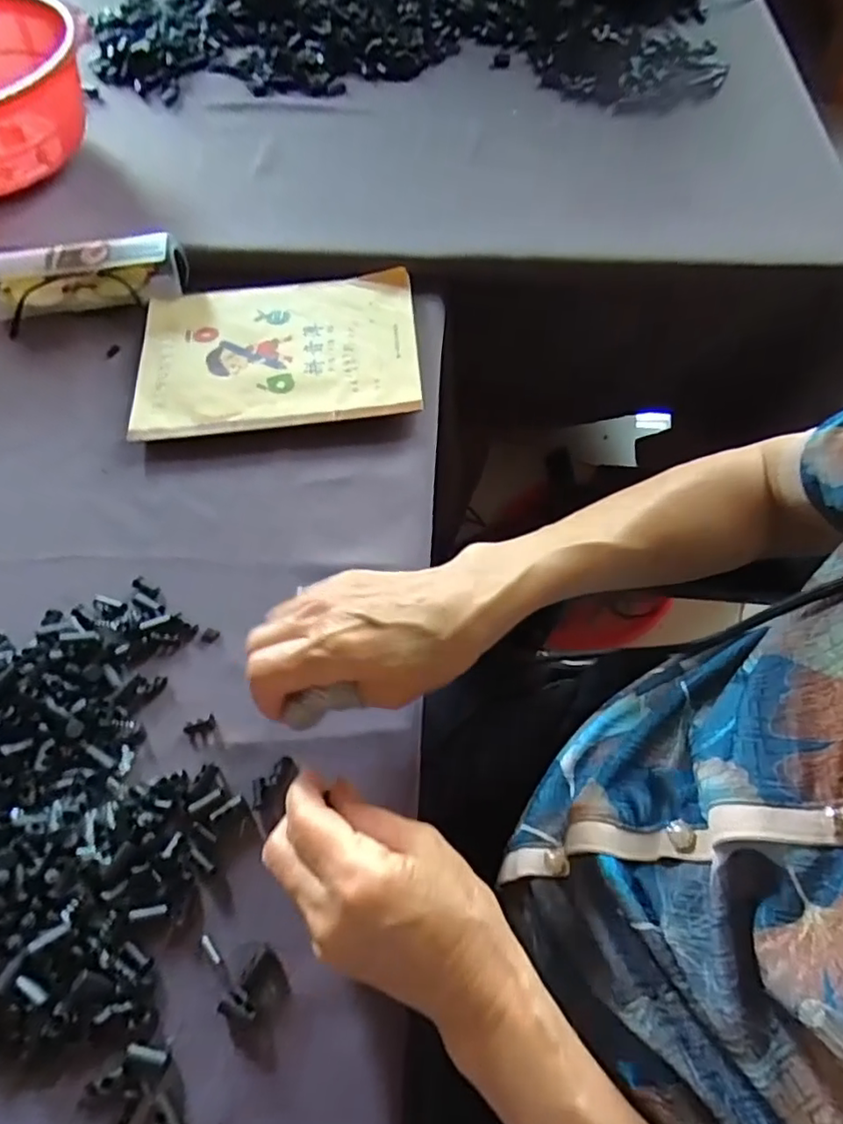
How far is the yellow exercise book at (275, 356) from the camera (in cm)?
45.6
